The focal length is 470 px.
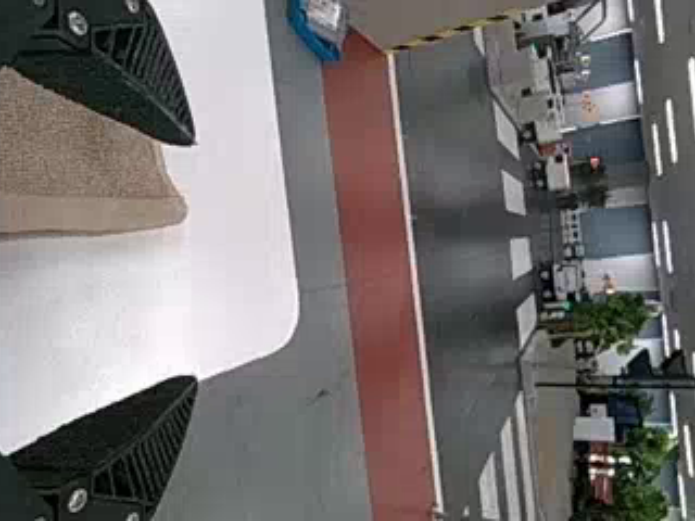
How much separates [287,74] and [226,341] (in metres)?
1.752

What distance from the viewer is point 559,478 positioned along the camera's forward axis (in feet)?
25.836

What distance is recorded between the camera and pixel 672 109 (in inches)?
334.87

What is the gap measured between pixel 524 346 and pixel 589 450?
6.270 meters

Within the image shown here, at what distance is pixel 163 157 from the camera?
30.6cm

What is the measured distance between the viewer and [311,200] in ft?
6.394

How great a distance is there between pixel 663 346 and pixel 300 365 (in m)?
14.260

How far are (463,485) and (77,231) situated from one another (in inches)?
145.95

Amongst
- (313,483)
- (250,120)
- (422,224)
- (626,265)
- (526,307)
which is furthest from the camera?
(626,265)

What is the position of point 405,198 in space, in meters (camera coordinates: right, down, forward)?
(0.363, -0.386, 2.928)

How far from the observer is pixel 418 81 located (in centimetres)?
340.1

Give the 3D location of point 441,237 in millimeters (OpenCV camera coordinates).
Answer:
(722, -173, 3547)

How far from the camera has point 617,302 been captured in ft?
26.939

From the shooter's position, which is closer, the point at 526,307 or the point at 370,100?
the point at 370,100

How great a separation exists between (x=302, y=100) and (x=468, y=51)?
3902mm

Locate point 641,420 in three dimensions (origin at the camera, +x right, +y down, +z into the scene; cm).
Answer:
(750.7, 408.0, 1145.9)

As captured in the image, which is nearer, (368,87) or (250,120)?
(250,120)

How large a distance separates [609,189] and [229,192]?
50.304 ft

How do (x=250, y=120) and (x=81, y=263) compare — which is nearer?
(x=81, y=263)

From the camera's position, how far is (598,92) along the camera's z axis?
41.348 ft

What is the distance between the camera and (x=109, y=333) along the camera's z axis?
262 millimetres

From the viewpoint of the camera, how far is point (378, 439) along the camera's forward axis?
7.530 ft

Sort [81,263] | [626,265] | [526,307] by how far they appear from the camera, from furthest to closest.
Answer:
[626,265], [526,307], [81,263]
